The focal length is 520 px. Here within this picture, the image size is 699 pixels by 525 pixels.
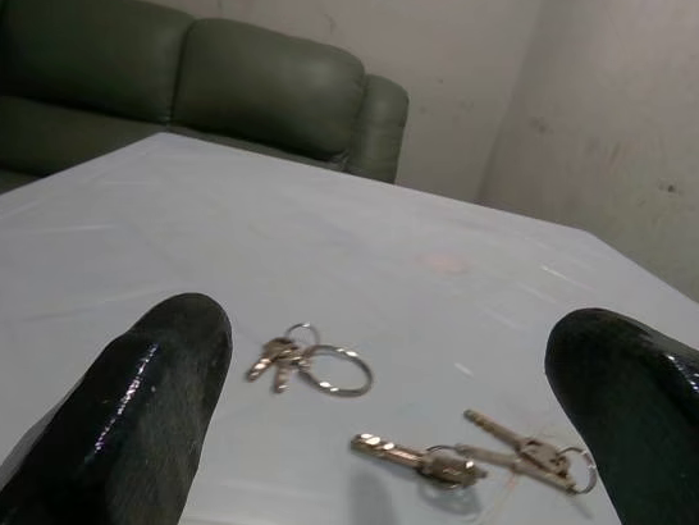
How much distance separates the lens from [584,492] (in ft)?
0.776

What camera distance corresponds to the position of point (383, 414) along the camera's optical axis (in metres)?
0.257

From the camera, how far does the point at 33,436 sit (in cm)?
6.0

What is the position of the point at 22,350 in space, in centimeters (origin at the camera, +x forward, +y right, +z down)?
(23.5, -14.8, 4.0)

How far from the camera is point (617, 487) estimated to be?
0.257 feet

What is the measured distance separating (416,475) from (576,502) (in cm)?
7.7

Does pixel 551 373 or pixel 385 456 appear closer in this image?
pixel 551 373

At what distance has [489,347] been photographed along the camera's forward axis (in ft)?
1.211

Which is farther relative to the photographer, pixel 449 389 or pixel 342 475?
pixel 449 389

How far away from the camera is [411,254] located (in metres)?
0.545

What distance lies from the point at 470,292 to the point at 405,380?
0.203 m

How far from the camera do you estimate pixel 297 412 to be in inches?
9.55

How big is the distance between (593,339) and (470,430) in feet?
0.628

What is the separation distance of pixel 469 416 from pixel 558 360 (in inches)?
7.43

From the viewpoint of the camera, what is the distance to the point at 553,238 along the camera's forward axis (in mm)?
816

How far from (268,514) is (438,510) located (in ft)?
0.229

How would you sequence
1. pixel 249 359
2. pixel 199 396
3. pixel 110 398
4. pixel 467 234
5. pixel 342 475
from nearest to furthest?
1. pixel 110 398
2. pixel 199 396
3. pixel 342 475
4. pixel 249 359
5. pixel 467 234

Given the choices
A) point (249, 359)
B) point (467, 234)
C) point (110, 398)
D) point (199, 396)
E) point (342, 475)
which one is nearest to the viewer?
point (110, 398)

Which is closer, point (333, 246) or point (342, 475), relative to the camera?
point (342, 475)

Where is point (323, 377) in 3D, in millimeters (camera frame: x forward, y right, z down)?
(275, -14, 61)

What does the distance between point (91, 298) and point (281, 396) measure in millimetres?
128

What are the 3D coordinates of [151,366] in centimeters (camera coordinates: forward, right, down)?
(7.1, -2.7, 1.4)

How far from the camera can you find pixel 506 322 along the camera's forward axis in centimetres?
42.6
